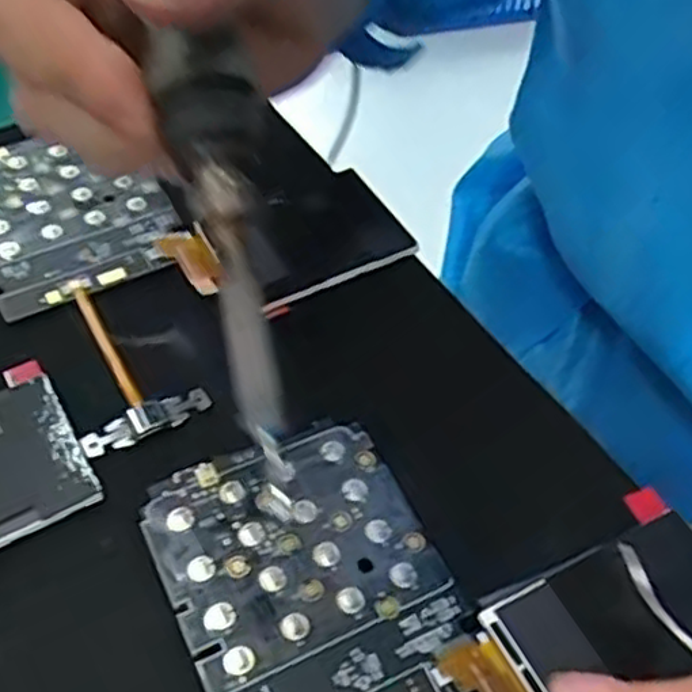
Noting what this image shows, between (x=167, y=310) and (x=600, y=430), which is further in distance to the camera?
(x=600, y=430)

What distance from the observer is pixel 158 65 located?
0.545 ft

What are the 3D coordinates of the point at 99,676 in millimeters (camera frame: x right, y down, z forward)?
(-56, 74, 195)

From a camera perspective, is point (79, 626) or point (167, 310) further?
point (167, 310)

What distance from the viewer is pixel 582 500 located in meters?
0.23

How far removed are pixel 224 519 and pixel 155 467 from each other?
0.03m

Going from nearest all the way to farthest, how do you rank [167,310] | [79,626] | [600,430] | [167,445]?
1. [79,626]
2. [167,445]
3. [167,310]
4. [600,430]

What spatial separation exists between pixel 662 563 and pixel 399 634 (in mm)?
69

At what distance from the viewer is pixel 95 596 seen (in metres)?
0.20

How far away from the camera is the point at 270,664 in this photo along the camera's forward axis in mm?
193

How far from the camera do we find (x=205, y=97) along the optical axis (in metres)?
0.16

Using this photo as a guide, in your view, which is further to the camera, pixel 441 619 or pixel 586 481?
pixel 586 481

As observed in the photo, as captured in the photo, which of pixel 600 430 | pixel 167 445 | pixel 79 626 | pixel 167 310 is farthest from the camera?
pixel 600 430

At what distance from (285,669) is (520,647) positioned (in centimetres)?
5.3

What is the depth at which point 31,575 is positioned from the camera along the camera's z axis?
0.21m

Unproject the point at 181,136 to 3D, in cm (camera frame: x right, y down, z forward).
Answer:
(-3.2, -4.1, 16.6)

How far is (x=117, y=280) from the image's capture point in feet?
0.86

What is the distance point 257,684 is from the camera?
0.624 feet

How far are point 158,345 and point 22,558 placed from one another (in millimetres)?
82

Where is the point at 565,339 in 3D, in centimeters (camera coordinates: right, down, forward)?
(8.3, -0.3, 33.0)

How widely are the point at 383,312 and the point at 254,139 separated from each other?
106mm

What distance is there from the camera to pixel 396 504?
21.9 centimetres

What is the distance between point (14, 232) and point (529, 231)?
7.51 inches
